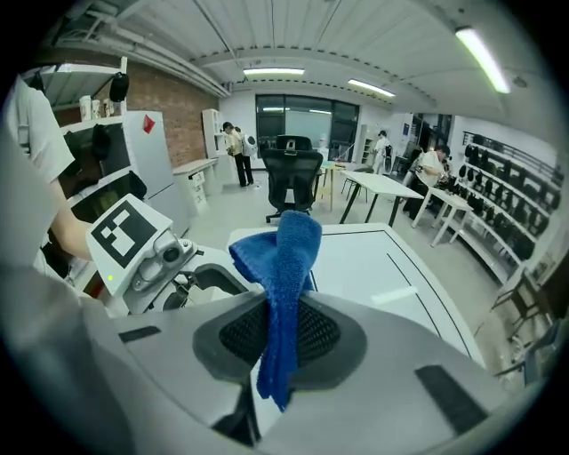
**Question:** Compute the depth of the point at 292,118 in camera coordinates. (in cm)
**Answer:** 355.1cm

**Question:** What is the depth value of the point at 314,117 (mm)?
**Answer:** 3535mm

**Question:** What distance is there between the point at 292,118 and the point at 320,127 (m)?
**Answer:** 0.954m

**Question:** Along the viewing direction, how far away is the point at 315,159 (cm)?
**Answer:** 100.6cm

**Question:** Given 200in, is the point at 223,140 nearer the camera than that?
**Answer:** yes

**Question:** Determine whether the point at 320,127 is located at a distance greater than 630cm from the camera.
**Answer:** no

